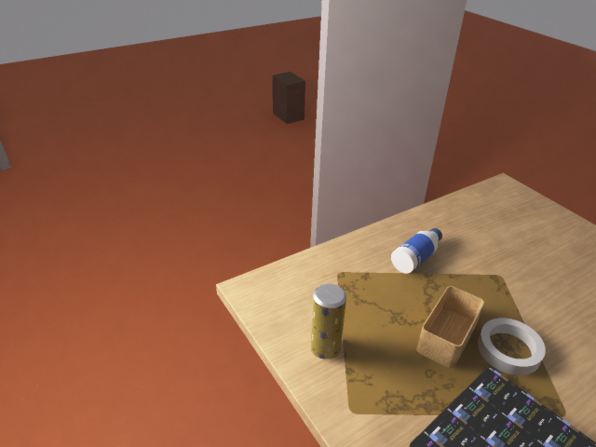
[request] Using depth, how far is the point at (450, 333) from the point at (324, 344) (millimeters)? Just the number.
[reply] 243
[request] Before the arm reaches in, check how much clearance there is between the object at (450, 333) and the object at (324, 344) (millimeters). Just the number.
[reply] 133
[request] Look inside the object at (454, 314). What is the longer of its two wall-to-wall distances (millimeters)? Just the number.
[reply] 126
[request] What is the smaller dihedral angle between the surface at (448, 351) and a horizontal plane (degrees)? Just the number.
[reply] 90
